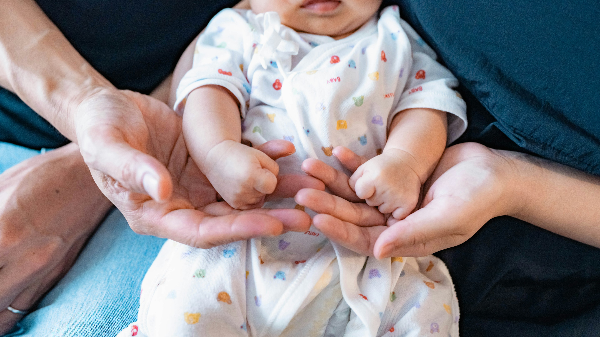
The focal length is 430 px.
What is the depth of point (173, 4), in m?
0.338
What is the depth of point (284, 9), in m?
0.319
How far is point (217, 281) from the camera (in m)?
0.251
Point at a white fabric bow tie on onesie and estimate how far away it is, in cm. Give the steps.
Location: (273, 42)
Endpoints: (267, 12), (284, 78)
Size in the image = sqrt((284 - 267)^2 + (78 - 12)^2) = 68 px
Physical size ≈ 4.8 cm
Depth = focal length * physical size / size in the image = 430 * 4.8 / 68 = 30.4 cm
